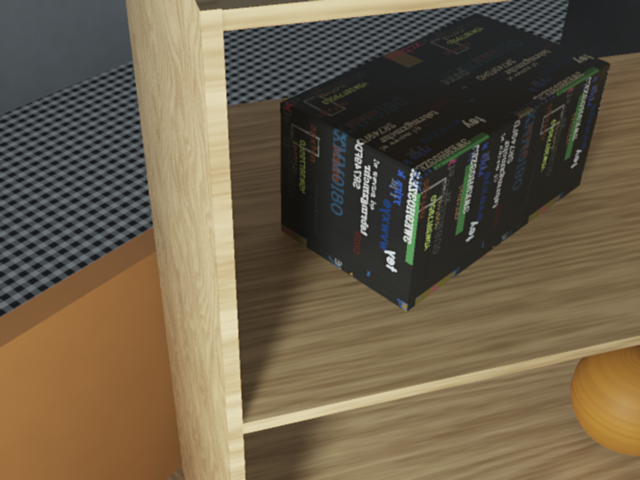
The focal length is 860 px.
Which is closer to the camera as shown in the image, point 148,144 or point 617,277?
point 617,277

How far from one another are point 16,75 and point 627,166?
2.256 meters

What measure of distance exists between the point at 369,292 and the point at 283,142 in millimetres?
71

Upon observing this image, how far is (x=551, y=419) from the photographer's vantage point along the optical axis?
0.494 meters

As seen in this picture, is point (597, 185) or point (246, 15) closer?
point (246, 15)

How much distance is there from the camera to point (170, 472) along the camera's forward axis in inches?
25.26

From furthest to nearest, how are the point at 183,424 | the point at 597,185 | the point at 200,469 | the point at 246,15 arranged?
the point at 183,424, the point at 200,469, the point at 597,185, the point at 246,15

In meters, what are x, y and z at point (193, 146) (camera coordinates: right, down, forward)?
(-0.038, -0.028, 0.256)

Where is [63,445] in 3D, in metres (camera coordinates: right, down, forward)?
(-0.159, 0.127, 0.530)

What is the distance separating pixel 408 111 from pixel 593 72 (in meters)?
0.091

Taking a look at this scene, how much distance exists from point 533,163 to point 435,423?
0.617ft

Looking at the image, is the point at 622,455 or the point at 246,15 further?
the point at 622,455

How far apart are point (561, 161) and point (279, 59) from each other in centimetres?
242.1

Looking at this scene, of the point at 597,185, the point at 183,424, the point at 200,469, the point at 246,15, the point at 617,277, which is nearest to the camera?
the point at 246,15

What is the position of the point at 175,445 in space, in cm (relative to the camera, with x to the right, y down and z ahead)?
(-10.6, 15.1, 63.1)

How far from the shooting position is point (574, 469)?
1.533ft

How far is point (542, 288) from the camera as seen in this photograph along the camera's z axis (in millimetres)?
356

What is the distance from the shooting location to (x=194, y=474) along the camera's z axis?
0.519 metres

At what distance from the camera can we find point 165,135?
1.103 ft

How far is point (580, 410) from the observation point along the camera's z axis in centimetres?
46.3

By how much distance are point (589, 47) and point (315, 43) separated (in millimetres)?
1985

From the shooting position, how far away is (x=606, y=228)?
390 millimetres

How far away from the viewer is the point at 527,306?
347mm
